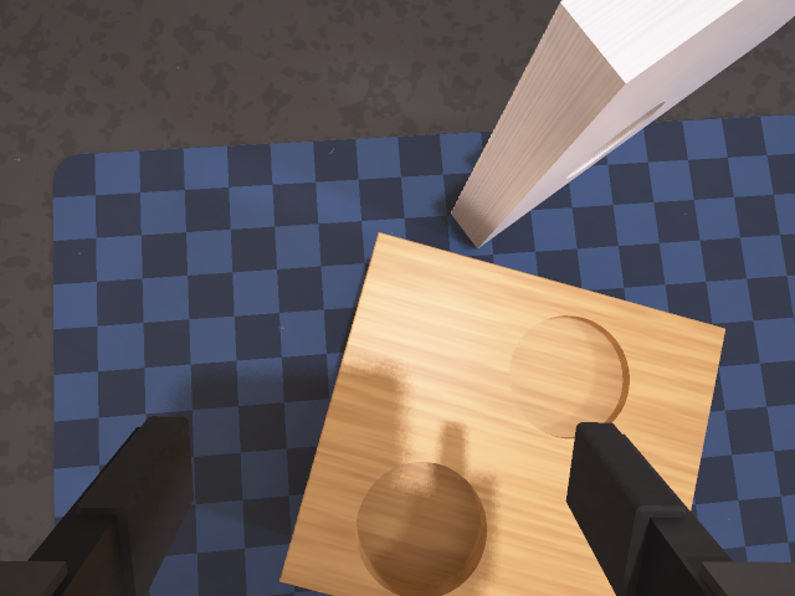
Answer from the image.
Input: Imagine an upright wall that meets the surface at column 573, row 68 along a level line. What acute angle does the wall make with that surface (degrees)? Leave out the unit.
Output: 0
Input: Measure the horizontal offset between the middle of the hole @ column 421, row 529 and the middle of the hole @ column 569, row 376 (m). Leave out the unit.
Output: 0.082
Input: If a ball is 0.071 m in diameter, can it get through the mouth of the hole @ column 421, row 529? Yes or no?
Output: No
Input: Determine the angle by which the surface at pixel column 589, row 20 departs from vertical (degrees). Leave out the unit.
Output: 90
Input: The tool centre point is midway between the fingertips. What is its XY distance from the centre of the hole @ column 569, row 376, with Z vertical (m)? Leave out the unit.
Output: 0.078
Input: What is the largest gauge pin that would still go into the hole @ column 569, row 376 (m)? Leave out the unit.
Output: 0.049
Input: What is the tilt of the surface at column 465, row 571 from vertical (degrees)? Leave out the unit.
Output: 2
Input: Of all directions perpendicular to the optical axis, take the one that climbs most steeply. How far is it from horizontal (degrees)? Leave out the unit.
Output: 8
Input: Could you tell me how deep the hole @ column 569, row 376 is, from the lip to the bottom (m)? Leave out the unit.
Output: 0.006
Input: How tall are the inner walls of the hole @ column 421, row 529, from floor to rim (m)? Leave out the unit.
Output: 0.015
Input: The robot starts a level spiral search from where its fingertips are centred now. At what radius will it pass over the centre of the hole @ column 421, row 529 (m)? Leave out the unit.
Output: 0.047
